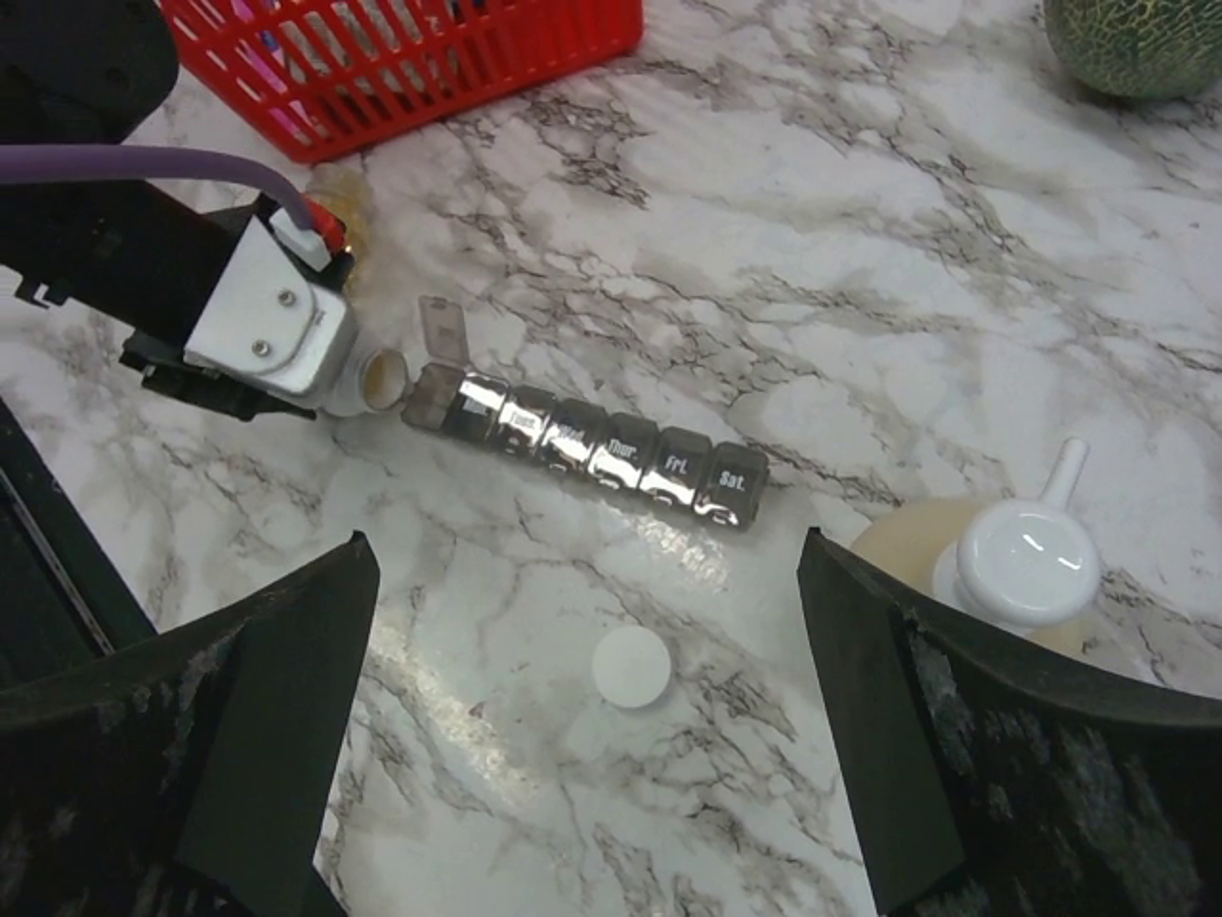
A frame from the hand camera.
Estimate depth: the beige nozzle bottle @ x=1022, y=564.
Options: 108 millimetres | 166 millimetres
166 millimetres
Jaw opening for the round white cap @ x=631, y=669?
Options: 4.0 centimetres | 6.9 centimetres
4.0 centimetres
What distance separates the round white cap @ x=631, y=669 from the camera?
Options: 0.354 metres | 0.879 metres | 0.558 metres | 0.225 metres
0.354 metres
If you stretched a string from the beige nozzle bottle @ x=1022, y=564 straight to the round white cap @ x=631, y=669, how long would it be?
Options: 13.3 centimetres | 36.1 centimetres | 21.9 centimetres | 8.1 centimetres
21.9 centimetres
